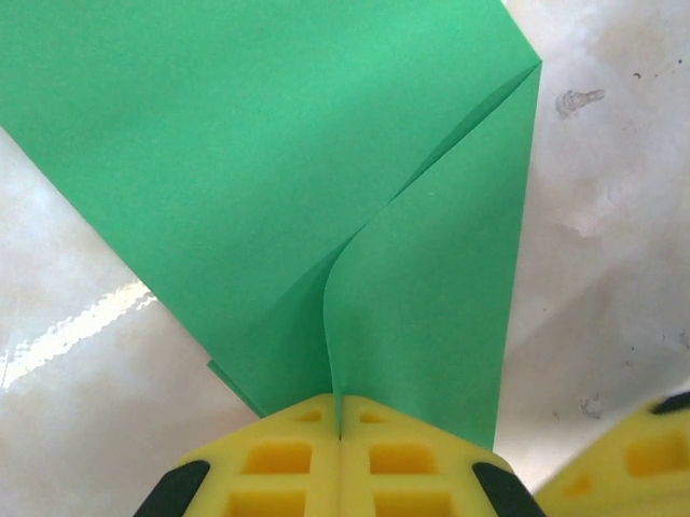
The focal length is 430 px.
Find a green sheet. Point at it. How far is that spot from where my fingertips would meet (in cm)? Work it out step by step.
Where the fingertips would meet: pixel (341, 416), depth: about 9.4 cm
Green sheet: pixel (238, 142), depth: about 8.3 cm
Forward = object depth - fingertip depth = 8.3 - 9.4 = -1.1 cm
Right of the fingertips: about -2.0 cm
Down from the fingertips: about -5.8 cm
Straight-line distance = sqrt(forward^2 + right^2 + down^2) = sqrt((-1.1)^2 + (-2.0)^2 + (-5.8)^2) = 6.2 cm
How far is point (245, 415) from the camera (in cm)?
9.0
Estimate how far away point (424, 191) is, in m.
0.094
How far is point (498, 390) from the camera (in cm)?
10.4
